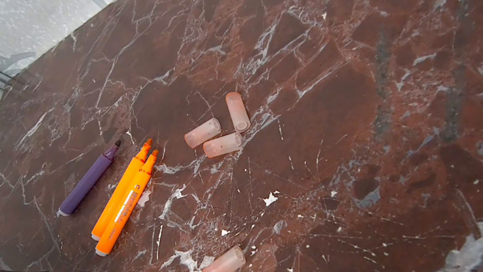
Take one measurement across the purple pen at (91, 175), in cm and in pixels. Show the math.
True span ≈ 12.2 cm
Edge pixels: (61, 215), (120, 140)
Span in the image = √((120 − 61)² + (215 − 140)²) = 95 px
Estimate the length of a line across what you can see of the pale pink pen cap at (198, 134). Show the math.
True span ≈ 3.9 cm
Edge pixels: (186, 142), (219, 123)
Span in the image = √((219 − 186)² + (142 − 123)²) = 38 px
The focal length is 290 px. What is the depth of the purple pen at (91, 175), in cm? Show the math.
Depth = focal length × true span ÷ span in the image = 290 × 12.2 ÷ 95 = 37.2 cm
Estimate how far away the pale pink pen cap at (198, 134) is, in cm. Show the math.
Depth = focal length × true span ÷ span in the image = 290 × 3.9 ÷ 38 = 29.8 cm
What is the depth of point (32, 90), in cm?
60.9
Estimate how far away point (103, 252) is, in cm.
32.1
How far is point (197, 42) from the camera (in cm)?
36.0
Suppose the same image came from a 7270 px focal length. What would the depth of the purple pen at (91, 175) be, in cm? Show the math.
Depth = focal length × true span ÷ span in the image = 7270 × 12.2 ÷ 95 = 933.6 cm
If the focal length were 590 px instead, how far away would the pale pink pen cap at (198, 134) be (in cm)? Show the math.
Depth = focal length × true span ÷ span in the image = 590 × 3.9 ÷ 38 = 60.6 cm
